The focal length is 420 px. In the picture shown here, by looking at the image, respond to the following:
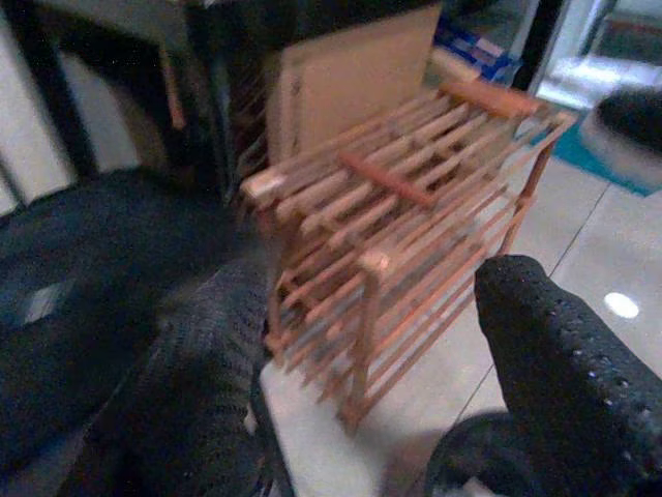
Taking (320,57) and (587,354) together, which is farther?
(320,57)

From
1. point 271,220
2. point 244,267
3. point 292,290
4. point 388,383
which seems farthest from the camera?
point 388,383

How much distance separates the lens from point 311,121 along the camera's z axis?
2.154 feet

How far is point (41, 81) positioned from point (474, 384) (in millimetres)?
1092

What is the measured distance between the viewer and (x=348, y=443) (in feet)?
2.511

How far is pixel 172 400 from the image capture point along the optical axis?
0.061 m

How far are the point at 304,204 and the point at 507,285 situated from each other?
0.455 meters

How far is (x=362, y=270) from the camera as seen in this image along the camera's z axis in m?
0.461

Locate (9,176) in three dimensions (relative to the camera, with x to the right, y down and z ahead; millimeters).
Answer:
(-725, -159, 934)

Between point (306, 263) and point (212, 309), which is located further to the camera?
point (306, 263)

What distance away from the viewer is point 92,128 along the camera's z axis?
0.954 m

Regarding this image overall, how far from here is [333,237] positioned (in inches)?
19.30

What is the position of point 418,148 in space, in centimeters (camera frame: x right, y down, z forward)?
(13.6, -16.0, 67.8)

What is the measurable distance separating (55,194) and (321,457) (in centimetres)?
75.3

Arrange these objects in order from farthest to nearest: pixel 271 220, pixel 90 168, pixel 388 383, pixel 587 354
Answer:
pixel 90 168, pixel 388 383, pixel 271 220, pixel 587 354

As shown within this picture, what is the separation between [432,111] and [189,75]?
0.453 metres

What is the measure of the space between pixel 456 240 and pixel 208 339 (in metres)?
1.071

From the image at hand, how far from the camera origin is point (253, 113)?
0.548 m

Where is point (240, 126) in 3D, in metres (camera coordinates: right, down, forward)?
(-0.119, -0.154, 0.537)

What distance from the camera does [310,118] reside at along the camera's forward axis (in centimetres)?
65.2

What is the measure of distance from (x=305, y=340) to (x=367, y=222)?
42.9cm

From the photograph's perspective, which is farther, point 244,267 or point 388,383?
point 388,383

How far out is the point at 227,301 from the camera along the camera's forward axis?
0.253 feet
